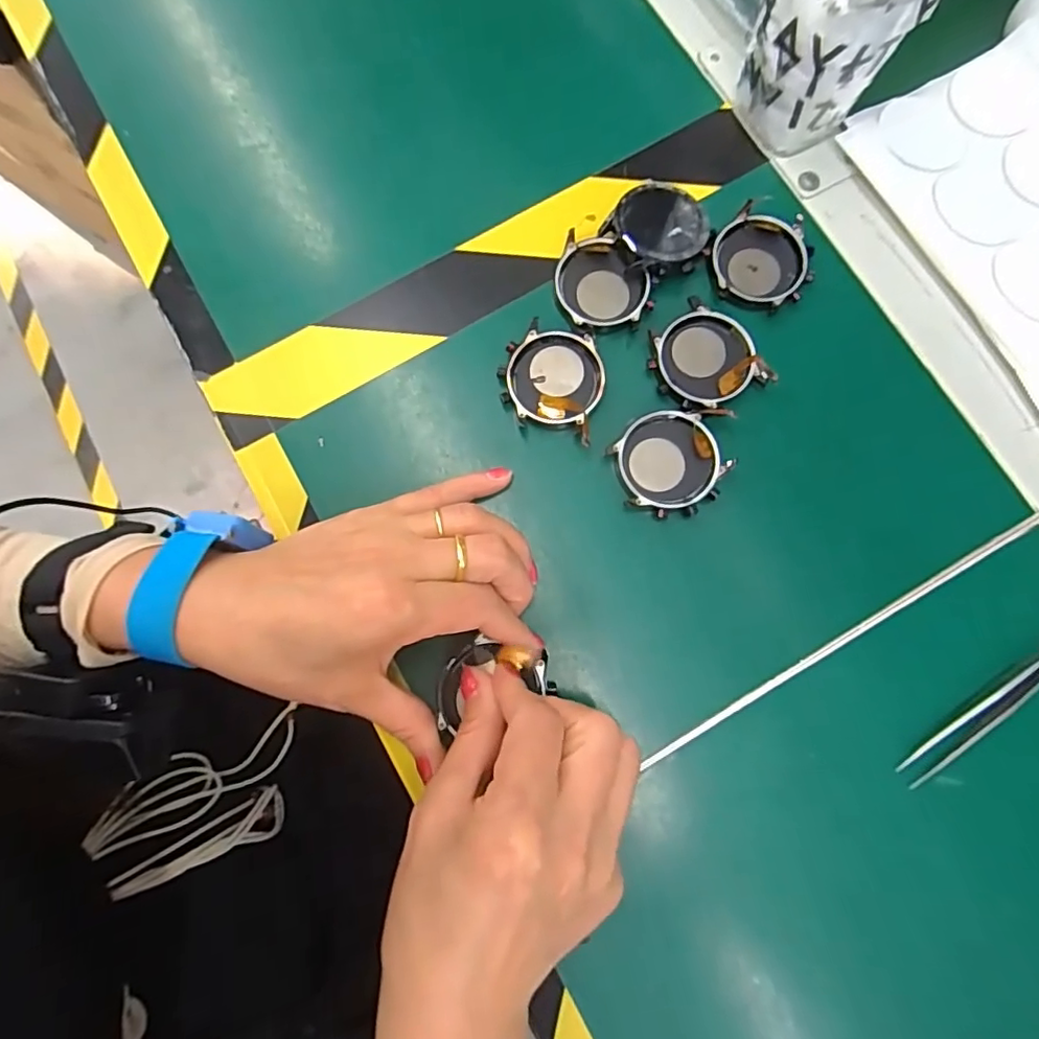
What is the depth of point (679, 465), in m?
0.27
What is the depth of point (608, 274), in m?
0.28
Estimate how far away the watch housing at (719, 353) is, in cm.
27.8
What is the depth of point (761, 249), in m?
0.29
